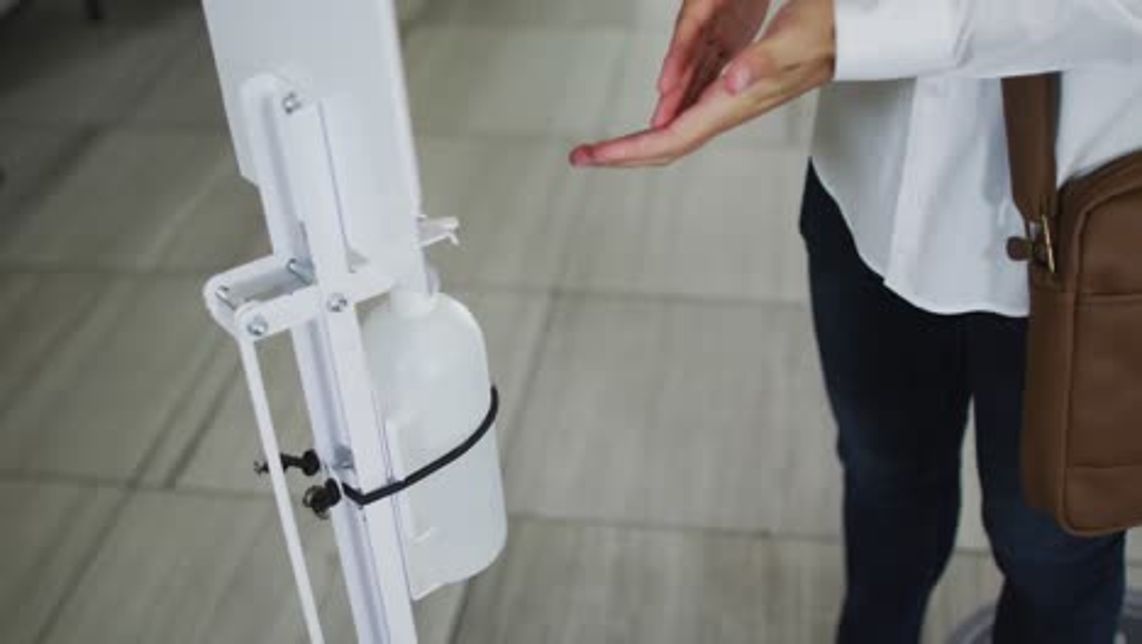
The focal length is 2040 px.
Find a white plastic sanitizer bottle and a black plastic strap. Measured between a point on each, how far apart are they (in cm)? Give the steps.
White plastic sanitizer bottle: at (430, 428), depth ≈ 141.0 cm
Black plastic strap: at (430, 467), depth ≈ 140.1 cm
Offset across the image ≈ 2.6 cm
Depth offset = 141.0 − 140.1 = 0.9 cm
Total distance = √(offset across the image² + depth offset²) = √(2.6² + 0.9²) = 2.8 cm
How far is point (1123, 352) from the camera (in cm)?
152.5
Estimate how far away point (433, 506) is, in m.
1.458
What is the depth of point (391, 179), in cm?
125.8
